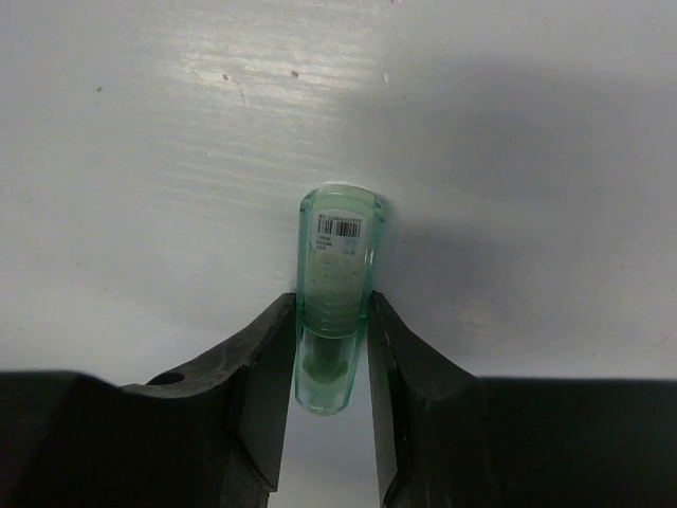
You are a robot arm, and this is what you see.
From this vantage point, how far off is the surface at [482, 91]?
From the lens, the surface at [482, 91] is about 4.8 in away.
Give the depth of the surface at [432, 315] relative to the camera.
The range from the camera to the surface at [432, 315] is 5.7 in.
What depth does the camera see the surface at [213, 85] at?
From where the picture was taken, the surface at [213, 85] is about 5.0 in away.
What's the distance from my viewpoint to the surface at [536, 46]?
Seen from the camera, the surface at [536, 46] lies at a depth of 4.6 in.
